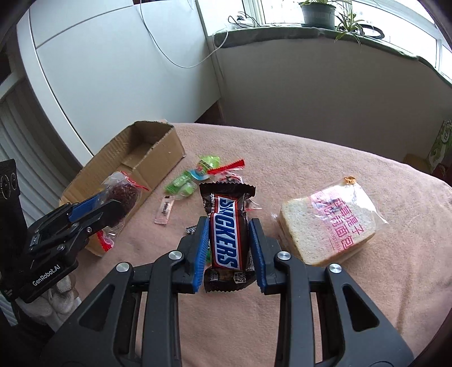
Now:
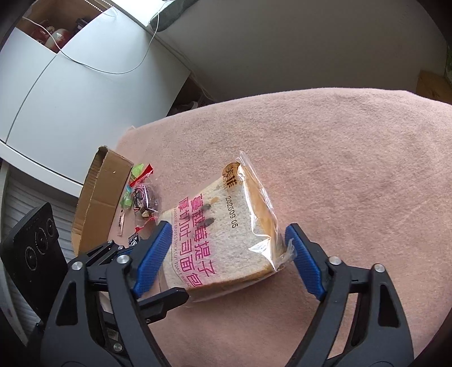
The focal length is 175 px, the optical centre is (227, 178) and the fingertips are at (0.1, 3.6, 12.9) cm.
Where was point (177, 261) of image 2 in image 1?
[332, 230]
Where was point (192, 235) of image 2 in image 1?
[338, 212]
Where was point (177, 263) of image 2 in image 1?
[333, 232]
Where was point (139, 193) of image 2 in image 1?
[235, 181]
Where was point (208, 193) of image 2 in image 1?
[339, 190]
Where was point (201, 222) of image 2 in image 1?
[341, 205]
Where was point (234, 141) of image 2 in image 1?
[323, 167]
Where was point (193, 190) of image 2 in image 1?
[293, 192]
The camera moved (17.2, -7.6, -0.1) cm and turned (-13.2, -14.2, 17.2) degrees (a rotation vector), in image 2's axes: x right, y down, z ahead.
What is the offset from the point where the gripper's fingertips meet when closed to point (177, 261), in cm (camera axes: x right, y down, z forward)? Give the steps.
In image 1: (332, 230)
Lens distortion: too large to triangulate
Estimated depth ~ 11.3 cm
Right of the camera ~ -3.6 cm
Down from the camera ~ 6.0 cm
Offset = (right, down, depth) - fingertips = (-3.6, 6.0, 11.3) - (0.1, 3.6, 12.9) = (-3.7, 2.4, -1.6) cm
Between the fingers? no
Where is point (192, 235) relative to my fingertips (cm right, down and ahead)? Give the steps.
In image 1: (338, 212)
Lens distortion: too large to triangulate
Estimated depth ~ 11.7 cm
Right of the camera ~ -2.5 cm
Down from the camera ~ 4.0 cm
Offset = (right, down, depth) - fingertips = (-2.5, 4.0, 11.7) - (0.1, 3.6, 12.9) = (-2.6, 0.4, -1.2) cm
Between the fingers? maybe
